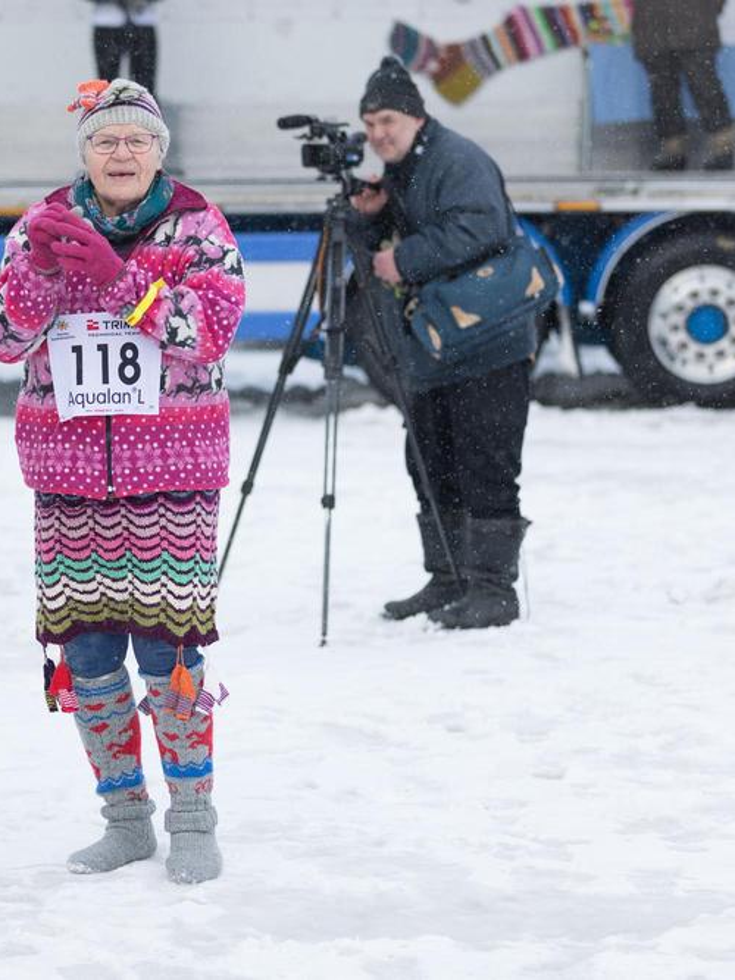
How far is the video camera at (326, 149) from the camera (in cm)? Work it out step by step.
Edges: (277, 119), (360, 166)
True span ≈ 29.6 cm
Span in pixels = √((360 − 277)² + (166 − 119)²) = 95 px
Focal length ≈ 4380 px
Depth = focal length × true span ÷ span in pixels = 4380 × 29.6 ÷ 95 = 1364.7 cm
